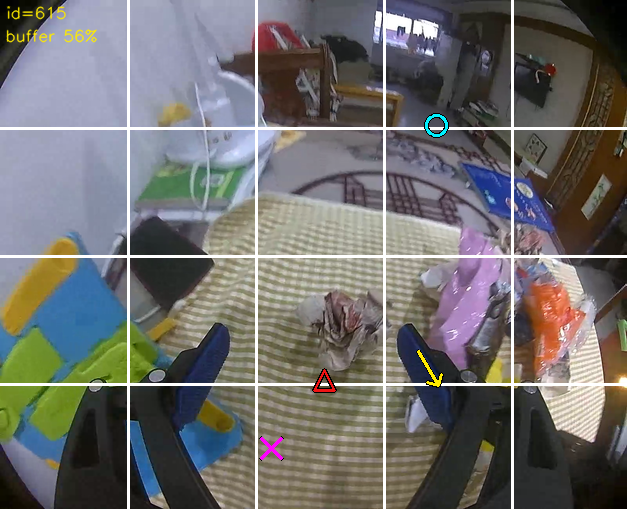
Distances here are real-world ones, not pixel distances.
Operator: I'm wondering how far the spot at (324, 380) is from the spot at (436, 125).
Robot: 366.3 cm
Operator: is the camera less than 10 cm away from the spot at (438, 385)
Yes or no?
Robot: yes
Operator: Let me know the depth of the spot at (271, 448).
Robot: 15.7 cm
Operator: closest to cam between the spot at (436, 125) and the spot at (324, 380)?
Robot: the spot at (324, 380)
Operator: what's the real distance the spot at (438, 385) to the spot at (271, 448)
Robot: 16.4 cm
